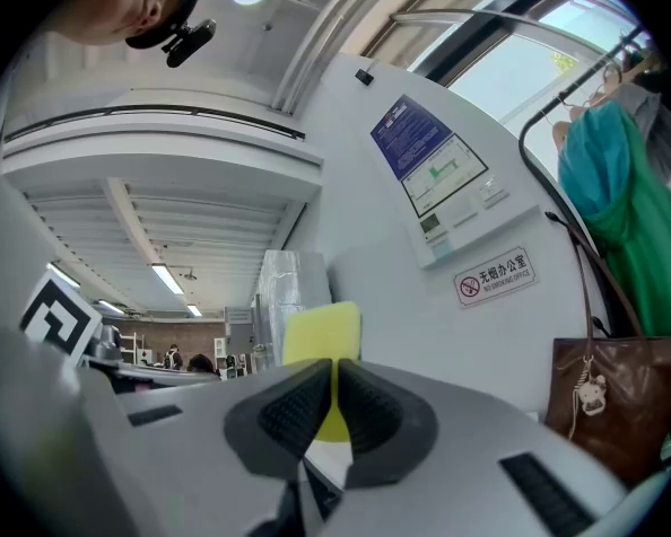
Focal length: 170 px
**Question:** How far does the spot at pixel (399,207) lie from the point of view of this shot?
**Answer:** Close to 0.703 m.

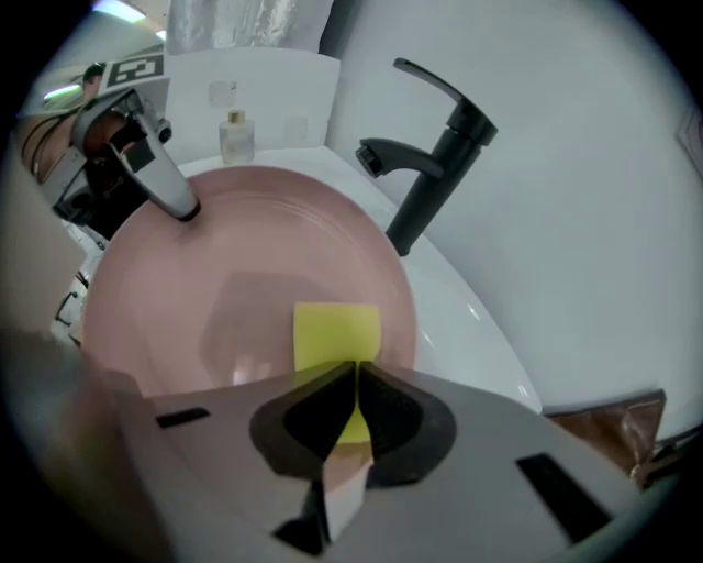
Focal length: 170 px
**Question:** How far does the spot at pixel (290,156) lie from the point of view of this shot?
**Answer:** Close to 0.301 m.

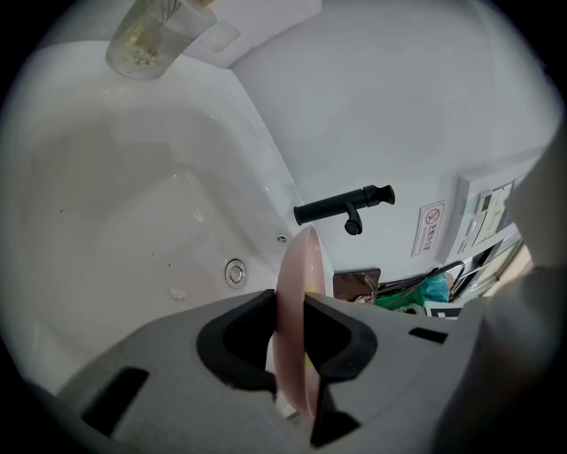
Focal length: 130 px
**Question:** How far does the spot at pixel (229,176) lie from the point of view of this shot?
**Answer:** Close to 0.201 m.

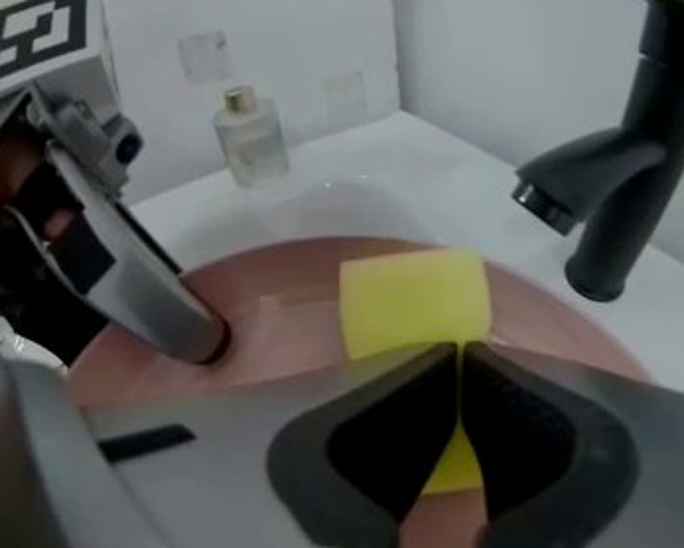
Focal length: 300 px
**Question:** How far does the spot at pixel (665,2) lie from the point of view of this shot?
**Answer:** Close to 0.033 m.

